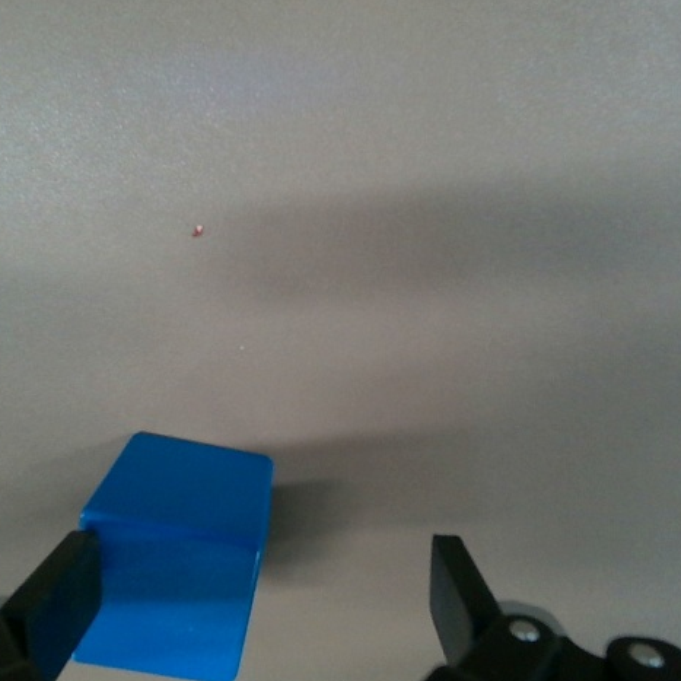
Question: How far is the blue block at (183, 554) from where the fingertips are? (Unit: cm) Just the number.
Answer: 2.6

